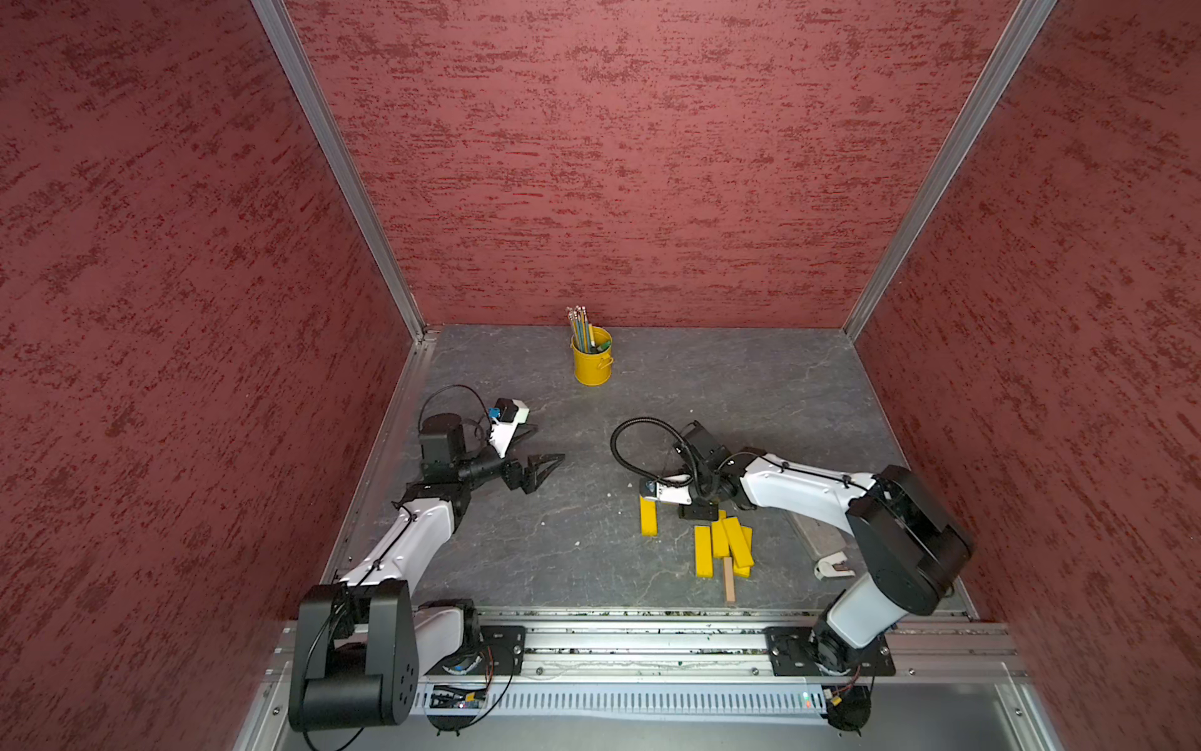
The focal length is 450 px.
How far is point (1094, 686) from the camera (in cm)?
63.5
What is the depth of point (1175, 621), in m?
0.545
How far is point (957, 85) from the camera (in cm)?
81.3
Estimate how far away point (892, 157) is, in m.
0.911
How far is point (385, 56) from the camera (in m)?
0.776
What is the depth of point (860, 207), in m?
0.991
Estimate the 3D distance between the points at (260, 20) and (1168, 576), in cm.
148.1
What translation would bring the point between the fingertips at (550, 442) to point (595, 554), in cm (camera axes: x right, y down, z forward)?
8.1, 21.7, 3.1
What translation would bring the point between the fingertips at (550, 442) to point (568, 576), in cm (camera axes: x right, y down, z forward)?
3.4, 24.7, 0.6
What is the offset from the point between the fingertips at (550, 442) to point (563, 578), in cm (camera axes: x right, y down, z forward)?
2.5, 25.1, 0.4
